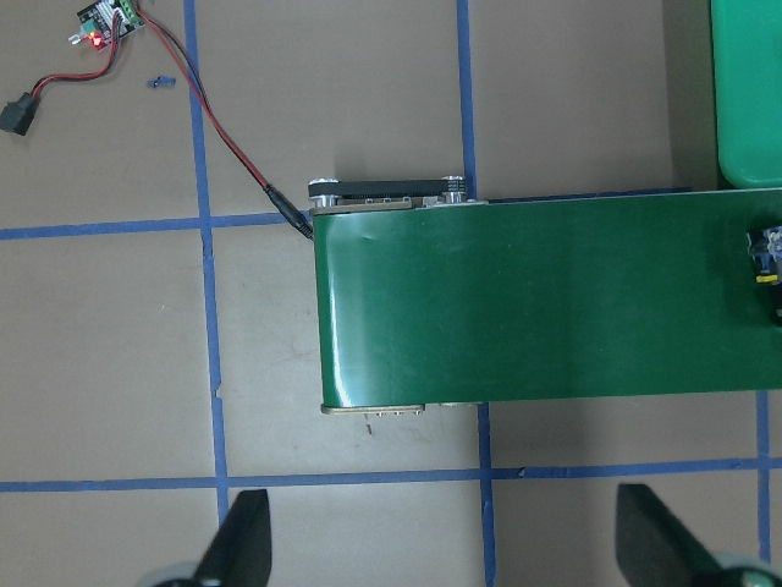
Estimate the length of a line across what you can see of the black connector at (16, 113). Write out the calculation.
Real size ≈ 3.9 cm
Opposite edges: (8, 131), (28, 93)
Size in pixels = √((28 − 8)² + (131 − 93)²) = 43 px
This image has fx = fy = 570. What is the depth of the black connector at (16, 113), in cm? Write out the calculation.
Depth = focal length × real size ÷ size in pixels = 570 × 3.9 ÷ 43 = 51.7 cm
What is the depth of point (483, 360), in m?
0.428
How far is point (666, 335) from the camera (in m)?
0.420
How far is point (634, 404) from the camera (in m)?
0.494
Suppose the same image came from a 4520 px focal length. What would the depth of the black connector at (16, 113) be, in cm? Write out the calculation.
Depth = focal length × real size ÷ size in pixels = 4520 × 3.9 ÷ 43 = 410.0 cm
